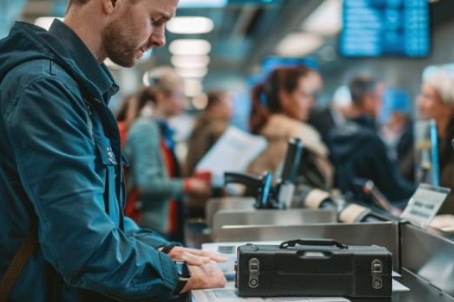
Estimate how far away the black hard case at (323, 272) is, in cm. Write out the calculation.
Edge pixels: (235, 267), (391, 269)
Physical span ≈ 38.0 cm
Span in the image = √((391 − 235)² + (269 − 267)²) = 156 px
Focal length ≈ 610 px
Depth = focal length × physical span / span in the image = 610 × 38.0 / 156 = 148.6 cm
